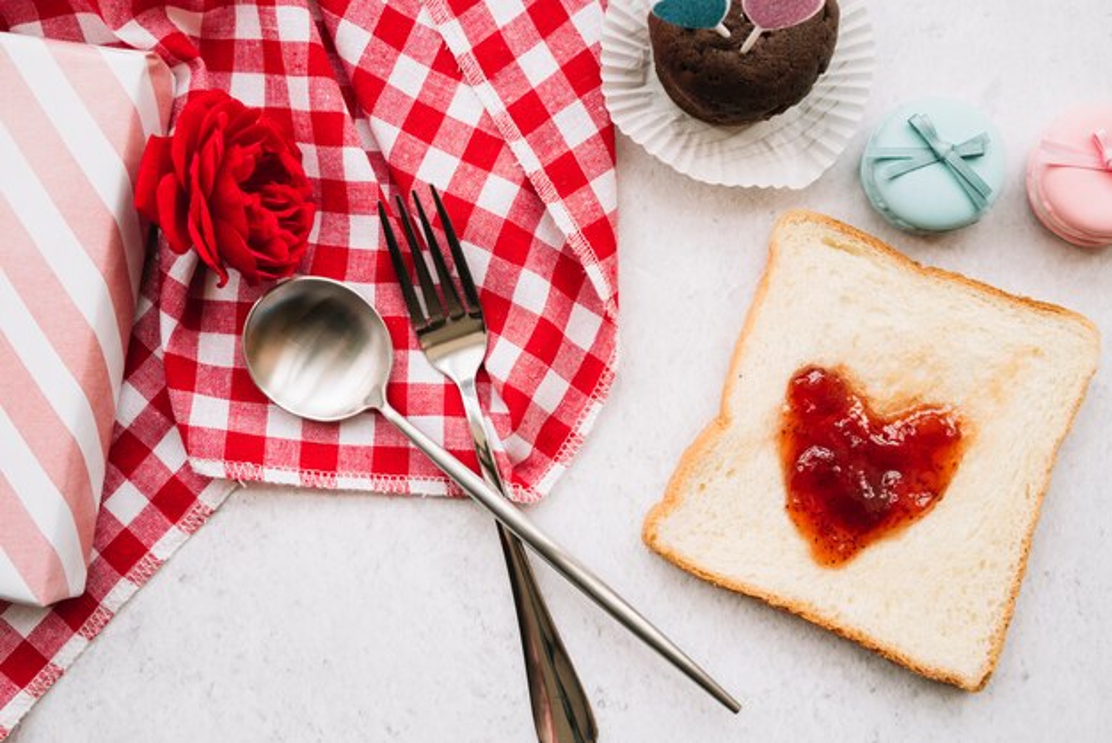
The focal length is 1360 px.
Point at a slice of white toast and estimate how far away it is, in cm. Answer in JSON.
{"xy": [896, 368], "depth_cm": 43.6}
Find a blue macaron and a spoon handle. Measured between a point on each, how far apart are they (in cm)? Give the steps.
Blue macaron: at (933, 166), depth ~ 42.6 cm
Spoon handle: at (556, 559), depth ~ 41.6 cm
Offset across the image ~ 17.0 cm
Depth offset = 42.6 - 41.6 = 1.0 cm
Total distance = sqrt(offset across the image**2 + depth offset**2) = sqrt(17.0**2 + 1.0**2) = 17.0 cm
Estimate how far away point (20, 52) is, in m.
0.413
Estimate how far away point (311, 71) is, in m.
0.434
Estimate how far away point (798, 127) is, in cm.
44.1
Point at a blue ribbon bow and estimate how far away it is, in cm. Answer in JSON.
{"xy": [940, 157], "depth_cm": 42.5}
